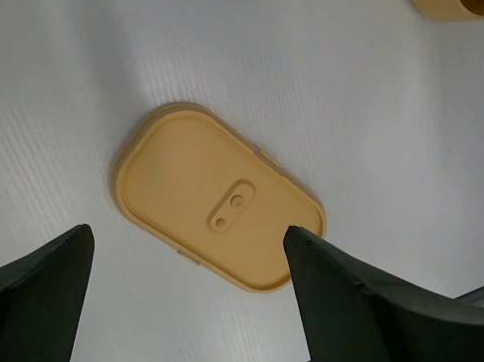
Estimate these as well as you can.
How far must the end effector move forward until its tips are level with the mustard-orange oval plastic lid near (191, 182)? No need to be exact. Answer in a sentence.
The gripper's remaining advance to be level with the mustard-orange oval plastic lid near (191, 182) is 11cm.
